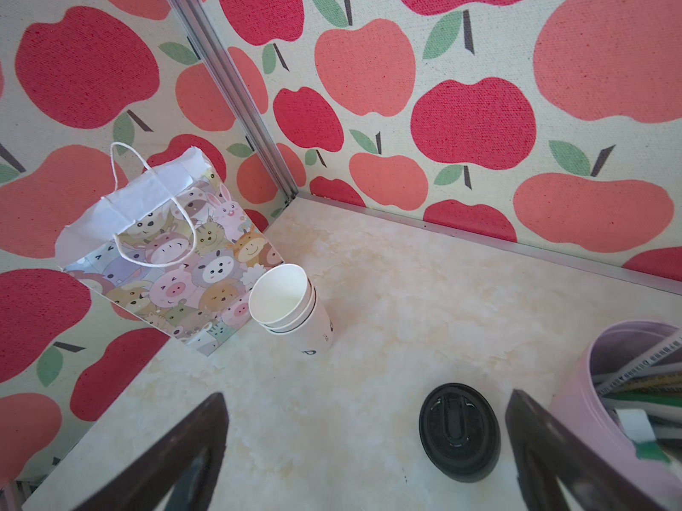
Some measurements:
Determine the distance from the point at column 680, row 37 to the point at column 665, row 121. Give it in m. Digits only.
0.079

Find a black lid. Give the pixel, then the depth in m.
column 460, row 431, 0.320 m

I want to know how far the point at column 246, row 127 is from the camera. Give it in m. Digits only.
0.699

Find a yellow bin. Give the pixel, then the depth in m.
not in the image

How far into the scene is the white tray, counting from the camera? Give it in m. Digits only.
not in frame

